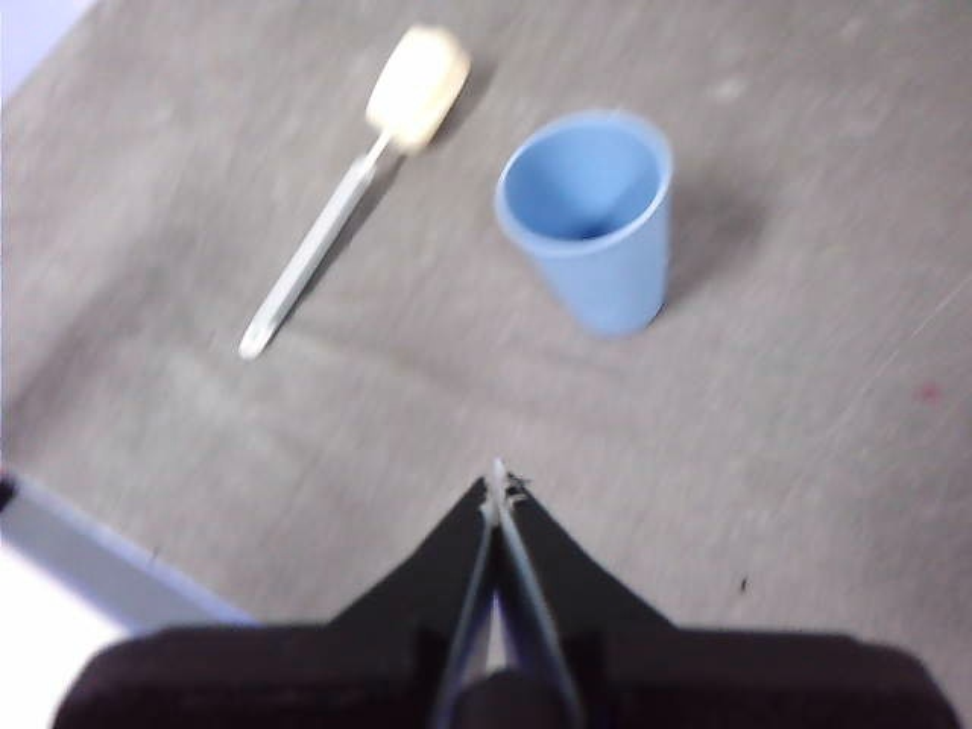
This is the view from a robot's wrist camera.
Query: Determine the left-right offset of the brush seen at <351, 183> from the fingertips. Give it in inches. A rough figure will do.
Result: left by 4 inches
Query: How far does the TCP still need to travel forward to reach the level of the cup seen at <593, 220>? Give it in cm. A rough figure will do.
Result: ~29 centimeters
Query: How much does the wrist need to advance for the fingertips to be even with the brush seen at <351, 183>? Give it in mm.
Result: ~409 millimeters
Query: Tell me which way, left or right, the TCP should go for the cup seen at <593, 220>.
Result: right
